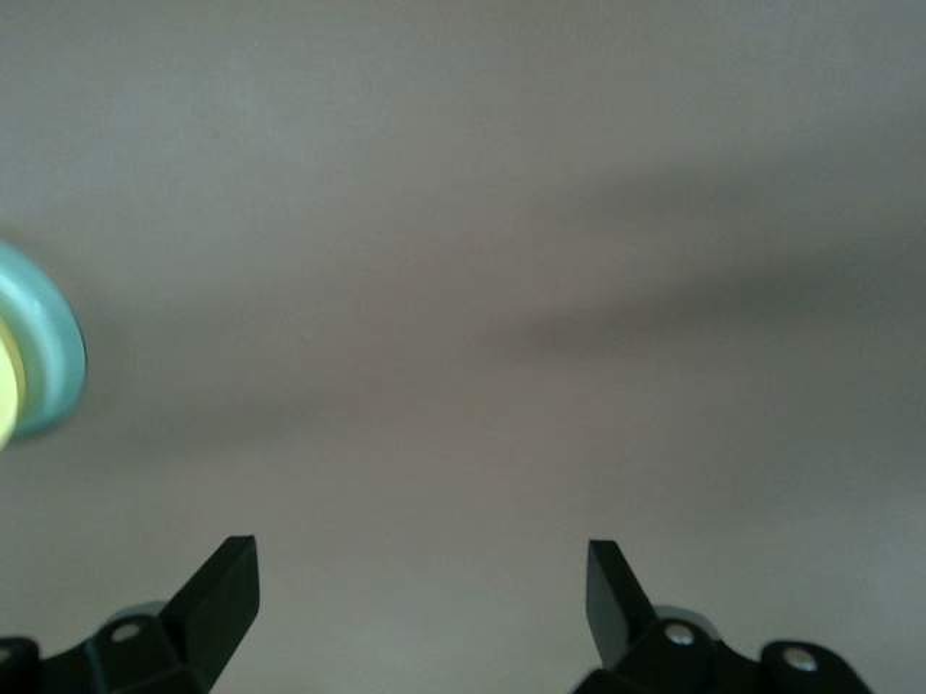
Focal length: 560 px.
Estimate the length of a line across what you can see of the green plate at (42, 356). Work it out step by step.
Physical size ≈ 14.4 cm
Opposite edges: (34, 262), (54, 426)
Size in pixels = sqrt((54 - 34)^2 + (426 - 262)^2) = 165 px
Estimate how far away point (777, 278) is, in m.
0.425
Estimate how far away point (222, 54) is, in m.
0.388
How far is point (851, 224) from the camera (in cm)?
40.9
